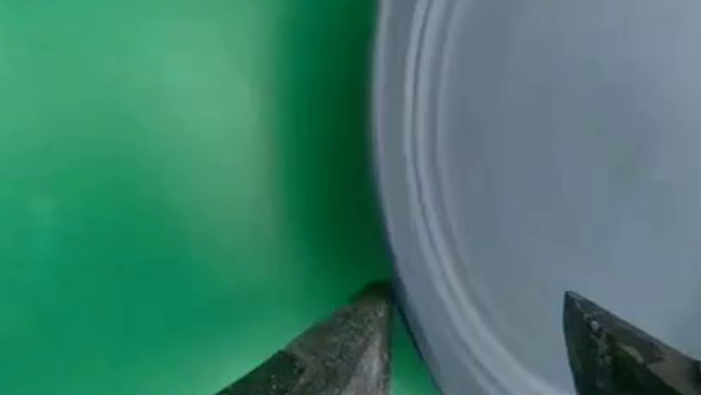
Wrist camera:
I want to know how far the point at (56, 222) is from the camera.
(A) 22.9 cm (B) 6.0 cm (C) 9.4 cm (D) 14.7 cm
(C)
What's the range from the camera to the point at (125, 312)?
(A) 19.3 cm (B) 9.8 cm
(B)
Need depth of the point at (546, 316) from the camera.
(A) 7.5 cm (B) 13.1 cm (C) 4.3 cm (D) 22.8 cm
(B)
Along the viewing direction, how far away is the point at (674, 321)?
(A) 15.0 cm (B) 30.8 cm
(A)
